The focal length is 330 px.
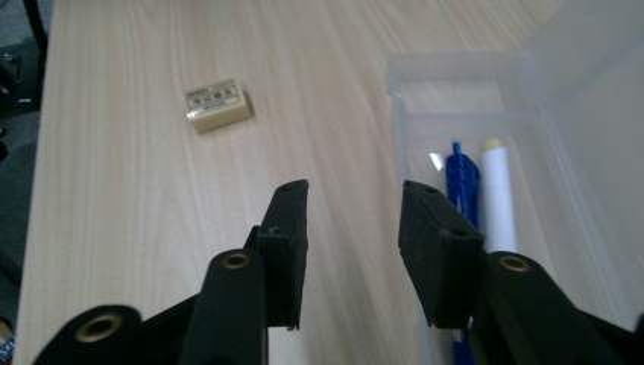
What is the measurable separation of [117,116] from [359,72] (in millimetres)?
147

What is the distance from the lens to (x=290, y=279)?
2.95 inches

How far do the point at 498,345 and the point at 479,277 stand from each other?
0.046ft

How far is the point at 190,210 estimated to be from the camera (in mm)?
168

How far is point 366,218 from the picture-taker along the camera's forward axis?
163 millimetres

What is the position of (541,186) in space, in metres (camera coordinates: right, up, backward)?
(0.113, -0.002, -0.169)

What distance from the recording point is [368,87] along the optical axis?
0.199 m

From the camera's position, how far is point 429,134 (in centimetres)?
18.4

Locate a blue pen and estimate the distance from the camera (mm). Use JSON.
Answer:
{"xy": [460, 178], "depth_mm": 160}

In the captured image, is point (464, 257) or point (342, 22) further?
point (342, 22)

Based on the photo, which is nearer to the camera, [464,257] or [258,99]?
[464,257]

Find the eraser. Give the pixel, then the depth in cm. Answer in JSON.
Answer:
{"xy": [217, 104], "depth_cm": 18.0}

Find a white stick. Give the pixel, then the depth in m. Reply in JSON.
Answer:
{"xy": [497, 195], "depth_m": 0.155}

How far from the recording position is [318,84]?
0.660 feet

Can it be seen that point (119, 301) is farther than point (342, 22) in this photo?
No

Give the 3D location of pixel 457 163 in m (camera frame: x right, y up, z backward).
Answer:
(0.067, 0.009, -0.163)

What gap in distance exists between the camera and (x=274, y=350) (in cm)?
13.9

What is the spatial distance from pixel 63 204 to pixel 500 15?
0.954 ft

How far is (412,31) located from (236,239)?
175mm

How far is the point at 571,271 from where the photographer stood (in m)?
0.150
